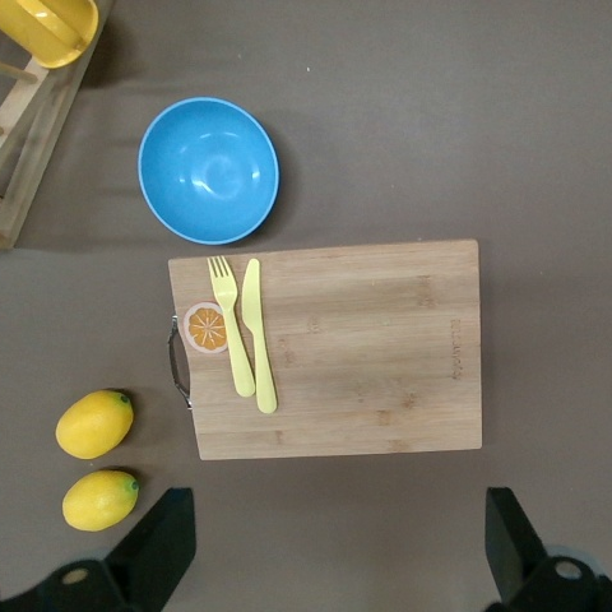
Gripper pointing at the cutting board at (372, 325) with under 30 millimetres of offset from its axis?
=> yep
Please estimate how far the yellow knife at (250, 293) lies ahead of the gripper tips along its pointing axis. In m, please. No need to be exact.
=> 0.37 metres
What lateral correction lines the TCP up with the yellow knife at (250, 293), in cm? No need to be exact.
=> 12 centimetres left
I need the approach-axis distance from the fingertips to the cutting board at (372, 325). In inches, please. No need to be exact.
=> 15 inches
